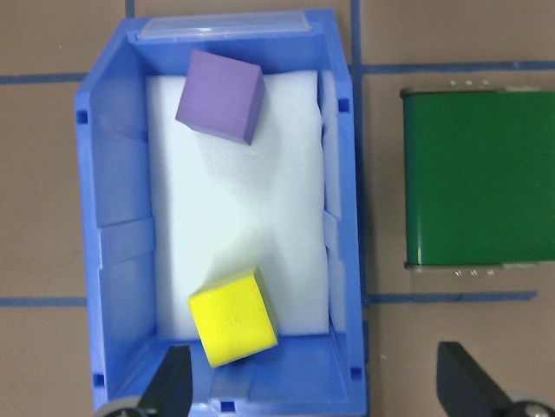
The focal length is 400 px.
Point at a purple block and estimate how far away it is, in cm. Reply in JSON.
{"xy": [220, 103], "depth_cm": 34.9}
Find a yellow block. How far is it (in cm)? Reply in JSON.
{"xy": [228, 308], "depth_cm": 34.5}
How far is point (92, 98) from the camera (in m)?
0.304
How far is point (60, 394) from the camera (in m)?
0.452
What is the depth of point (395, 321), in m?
0.435
